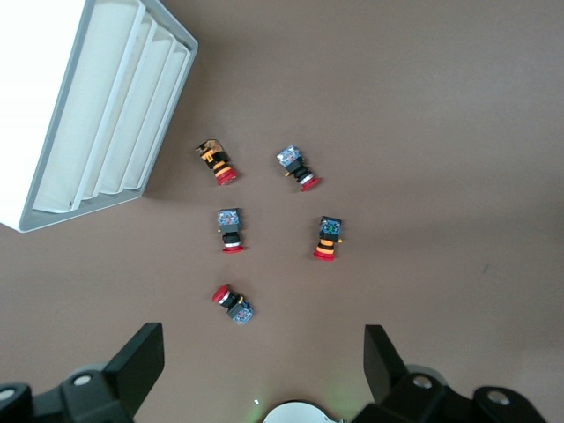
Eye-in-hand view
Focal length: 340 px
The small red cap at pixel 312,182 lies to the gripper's right.
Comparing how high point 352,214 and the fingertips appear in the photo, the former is higher.
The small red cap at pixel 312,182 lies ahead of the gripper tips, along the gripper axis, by 44 cm.
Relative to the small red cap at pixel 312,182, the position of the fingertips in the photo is lower.
